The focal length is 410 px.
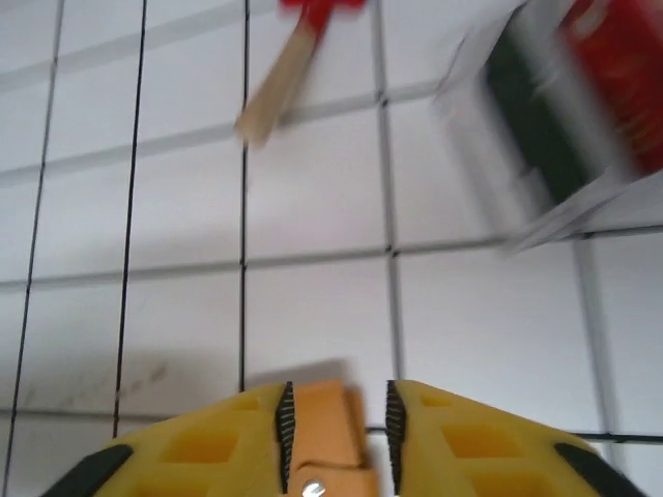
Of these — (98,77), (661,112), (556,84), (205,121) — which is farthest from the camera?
(98,77)

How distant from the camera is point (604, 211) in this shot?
211 mm

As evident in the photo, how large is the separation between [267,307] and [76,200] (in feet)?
0.654

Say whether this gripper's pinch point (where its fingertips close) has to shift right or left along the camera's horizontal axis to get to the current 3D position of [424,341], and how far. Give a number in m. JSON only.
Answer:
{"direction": "right", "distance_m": 0.050}

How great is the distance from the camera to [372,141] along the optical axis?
0.850 feet

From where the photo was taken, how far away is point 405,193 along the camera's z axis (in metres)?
0.246

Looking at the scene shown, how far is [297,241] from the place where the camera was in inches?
10.36

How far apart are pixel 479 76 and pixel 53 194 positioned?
34.3cm

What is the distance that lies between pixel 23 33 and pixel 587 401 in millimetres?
549

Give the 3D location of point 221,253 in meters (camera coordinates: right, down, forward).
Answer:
(-0.075, 0.000, 0.280)

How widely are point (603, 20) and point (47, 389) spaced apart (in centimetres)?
41.2

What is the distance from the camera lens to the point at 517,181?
22.4 cm

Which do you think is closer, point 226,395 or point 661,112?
point 661,112

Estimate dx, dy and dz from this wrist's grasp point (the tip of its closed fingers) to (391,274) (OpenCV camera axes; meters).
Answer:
(0.033, -0.021, 0.147)

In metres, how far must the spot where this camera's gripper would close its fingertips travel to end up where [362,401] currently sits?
0.149

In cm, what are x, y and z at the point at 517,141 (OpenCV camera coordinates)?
(9.8, -5.9, 21.5)

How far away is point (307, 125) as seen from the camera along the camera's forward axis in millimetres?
276

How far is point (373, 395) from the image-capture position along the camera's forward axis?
0.759 ft

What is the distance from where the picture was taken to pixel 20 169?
0.362m

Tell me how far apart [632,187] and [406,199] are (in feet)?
0.381

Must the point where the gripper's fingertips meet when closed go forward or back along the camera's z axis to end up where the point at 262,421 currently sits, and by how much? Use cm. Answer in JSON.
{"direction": "back", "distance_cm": 2.2}

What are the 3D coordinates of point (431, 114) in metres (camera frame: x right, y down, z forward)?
(0.061, -0.085, 0.250)

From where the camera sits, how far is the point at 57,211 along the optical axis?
1.108ft

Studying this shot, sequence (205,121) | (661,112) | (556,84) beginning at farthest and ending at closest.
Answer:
(205,121) → (556,84) → (661,112)

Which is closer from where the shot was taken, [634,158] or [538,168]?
[634,158]

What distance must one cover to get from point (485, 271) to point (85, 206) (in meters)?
0.306
